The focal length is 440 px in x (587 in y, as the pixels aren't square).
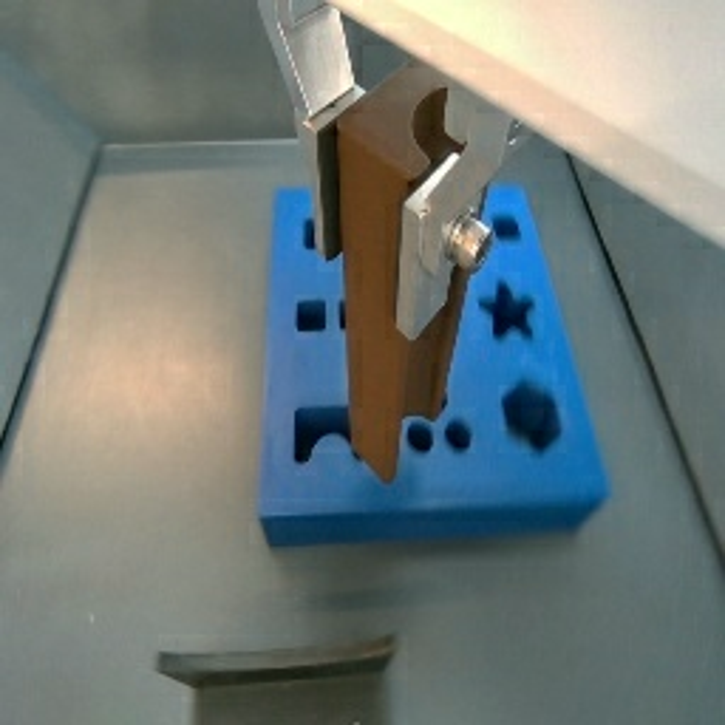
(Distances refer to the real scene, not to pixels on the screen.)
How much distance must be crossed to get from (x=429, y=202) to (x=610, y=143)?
1.94 inches

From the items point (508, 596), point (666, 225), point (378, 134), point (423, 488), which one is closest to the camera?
point (378, 134)

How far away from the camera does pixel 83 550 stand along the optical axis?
310 millimetres

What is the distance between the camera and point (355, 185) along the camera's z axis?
131mm

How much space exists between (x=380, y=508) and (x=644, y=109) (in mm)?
237

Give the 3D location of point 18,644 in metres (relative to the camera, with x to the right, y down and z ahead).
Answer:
(-0.218, 0.137, 0.284)

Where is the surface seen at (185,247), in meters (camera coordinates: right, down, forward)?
(-0.166, -0.085, 0.433)

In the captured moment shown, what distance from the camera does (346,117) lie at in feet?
0.408

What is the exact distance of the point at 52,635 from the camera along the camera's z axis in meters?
0.287

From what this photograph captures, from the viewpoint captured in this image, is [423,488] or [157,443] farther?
[157,443]

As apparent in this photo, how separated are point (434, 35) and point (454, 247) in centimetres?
4.2

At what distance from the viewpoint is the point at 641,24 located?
0.062 m

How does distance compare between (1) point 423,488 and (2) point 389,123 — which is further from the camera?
(1) point 423,488

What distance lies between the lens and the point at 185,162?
48.8 cm

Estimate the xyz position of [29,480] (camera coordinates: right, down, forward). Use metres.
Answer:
(-0.245, 0.067, 0.330)

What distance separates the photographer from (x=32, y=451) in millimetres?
340

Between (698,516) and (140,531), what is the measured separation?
0.414 m

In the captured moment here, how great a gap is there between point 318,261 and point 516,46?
0.981ft

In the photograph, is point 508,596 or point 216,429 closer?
point 508,596

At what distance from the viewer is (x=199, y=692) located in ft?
0.904

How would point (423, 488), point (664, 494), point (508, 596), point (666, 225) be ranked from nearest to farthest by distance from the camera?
point (423, 488)
point (508, 596)
point (664, 494)
point (666, 225)

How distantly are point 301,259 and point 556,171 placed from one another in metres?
0.317

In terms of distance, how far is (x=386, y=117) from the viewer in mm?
125
